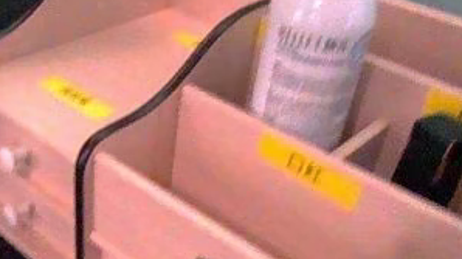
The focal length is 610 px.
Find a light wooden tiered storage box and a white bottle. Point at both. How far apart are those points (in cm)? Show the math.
Light wooden tiered storage box: at (104, 145), depth ≈ 27.3 cm
White bottle: at (321, 13), depth ≈ 23.9 cm
Offset across the image ≈ 10.0 cm
Depth offset = 27.3 - 23.9 = 3.4 cm
Total distance = √(offset across the image² + depth offset²) = √(10.0² + 3.4²) = 10.6 cm
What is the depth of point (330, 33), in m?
0.241
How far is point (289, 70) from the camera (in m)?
0.256
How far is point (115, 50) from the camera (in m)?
0.372
